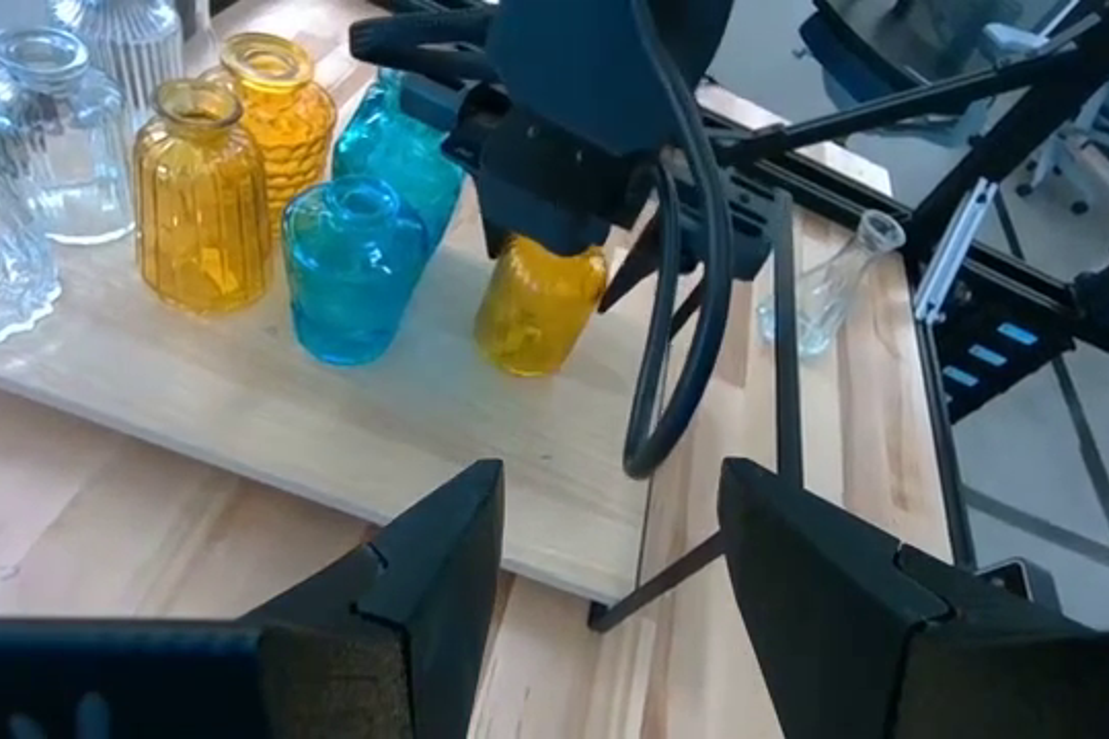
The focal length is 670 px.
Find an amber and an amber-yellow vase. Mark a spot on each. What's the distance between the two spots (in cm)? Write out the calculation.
Amber: pixel (265, 68), depth: about 33.5 cm
Amber-yellow vase: pixel (202, 208), depth: about 30.9 cm
Offset in the image plane: about 8.0 cm
Depth offset = 33.5 - 30.9 = 2.6 cm
Straight-line distance = sqrt(offset in the image plane^2 + depth offset^2) = sqrt(8.0^2 + 2.6^2) = 8.4 cm
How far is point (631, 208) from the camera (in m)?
0.271
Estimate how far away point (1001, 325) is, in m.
0.779
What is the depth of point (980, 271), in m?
0.754
